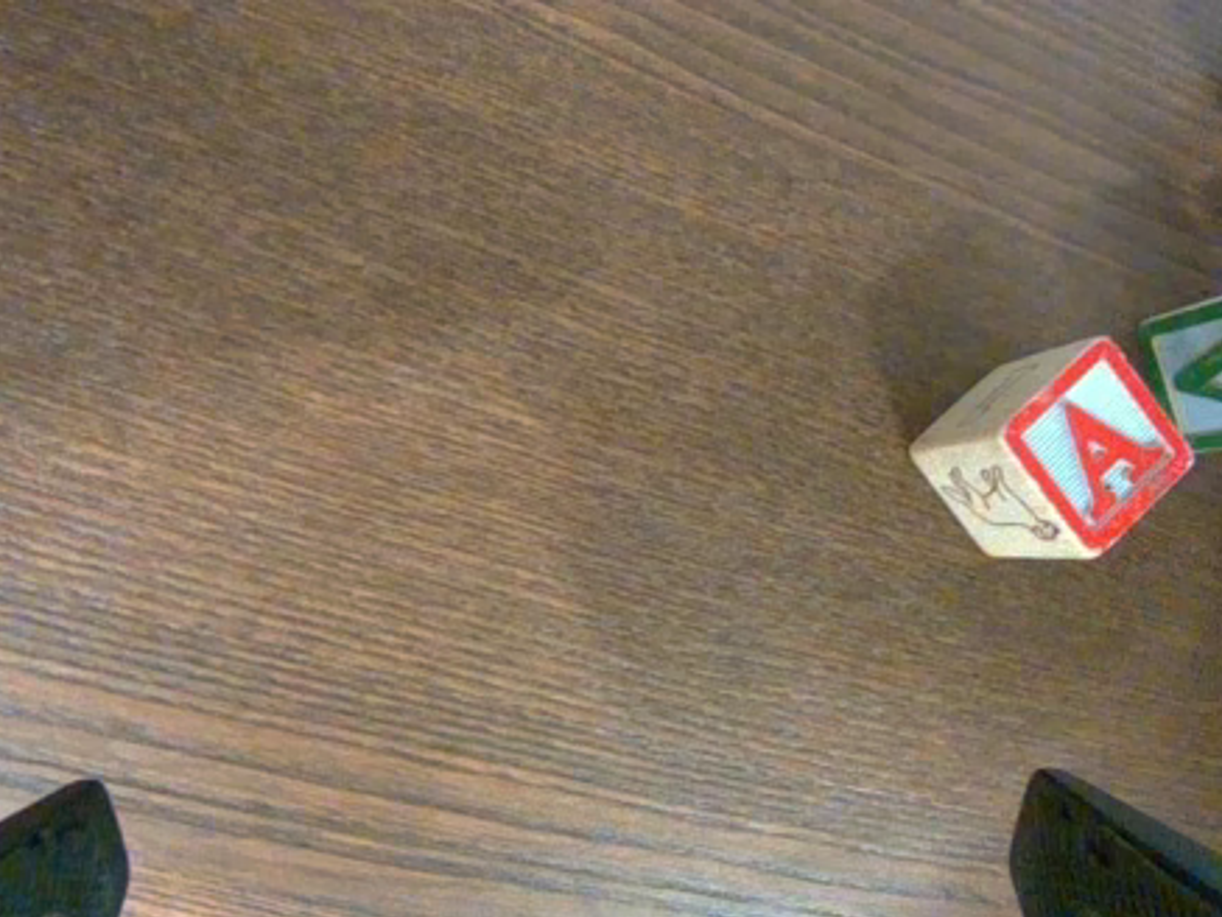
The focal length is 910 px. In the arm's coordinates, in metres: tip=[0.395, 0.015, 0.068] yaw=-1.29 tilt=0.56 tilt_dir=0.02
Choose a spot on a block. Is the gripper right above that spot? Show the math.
Block: at (1055, 451)
Where the gripper would land: (504, 715)
Gap right in the picture ≈ 0.094 m
Gap up in the picture ≈ 0.050 m
Picture right, in the arm's axes = (cos(yaw), sin(yaw)) = (cos(-1.29), sin(-1.29)) = (0.277, -0.961)
Picture up, in the arm's axes = (-sin(yaw), cos(yaw)) = (0.961, 0.277)
Move = gap right · picture right + gap up · picture up = 0.094 · (0.277, -0.961) + 0.050 · (0.961, 0.277) = (0.074, -0.076) m
New position = tip + move = (0.395, 0.015) + (0.074, -0.076) = (0.469, -0.061) m
Distance to move = √(0.074² + (-0.076)²) = 0.106 m
Lined up (within 0.02 m)? 0.106 ≥ 0.02, so no
